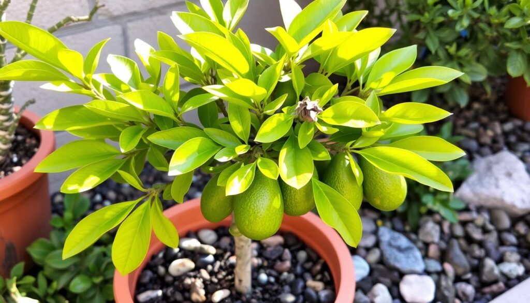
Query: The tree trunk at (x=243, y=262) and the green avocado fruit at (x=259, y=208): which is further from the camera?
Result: Probably the tree trunk.
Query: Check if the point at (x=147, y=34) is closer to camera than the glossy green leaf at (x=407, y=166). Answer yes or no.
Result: No
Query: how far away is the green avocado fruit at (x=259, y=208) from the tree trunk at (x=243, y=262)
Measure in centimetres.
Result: Around 32.0 centimetres, point to point.
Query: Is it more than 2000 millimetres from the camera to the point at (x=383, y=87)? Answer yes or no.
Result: No
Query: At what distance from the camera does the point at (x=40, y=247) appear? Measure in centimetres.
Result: Looks like 153.3 centimetres.
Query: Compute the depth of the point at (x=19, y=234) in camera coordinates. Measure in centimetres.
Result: I'd estimate 155.1 centimetres.
